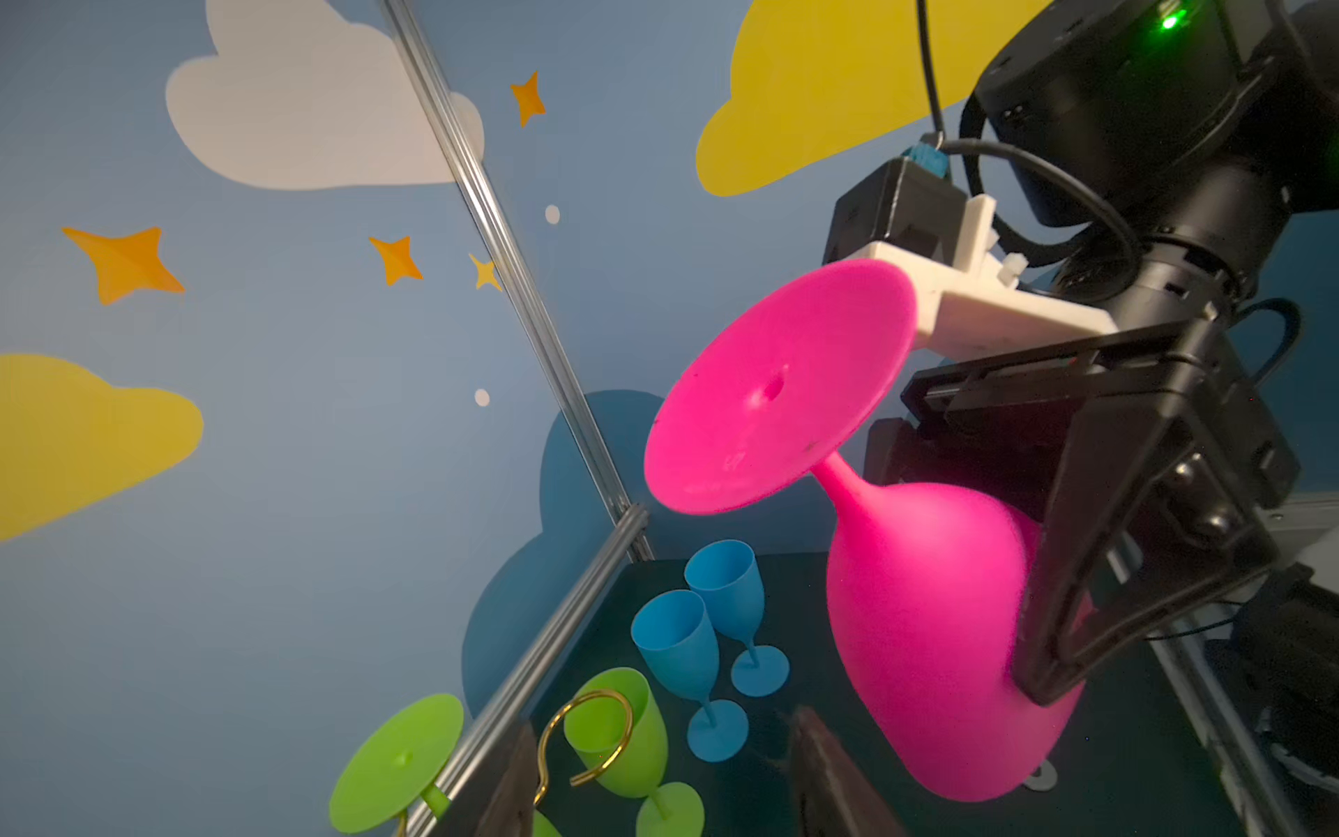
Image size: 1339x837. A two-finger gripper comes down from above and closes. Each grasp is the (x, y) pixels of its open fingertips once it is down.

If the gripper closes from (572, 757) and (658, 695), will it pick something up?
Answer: Yes

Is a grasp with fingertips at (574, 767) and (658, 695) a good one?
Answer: Yes

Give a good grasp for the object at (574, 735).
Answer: [[575, 769], [660, 698]]

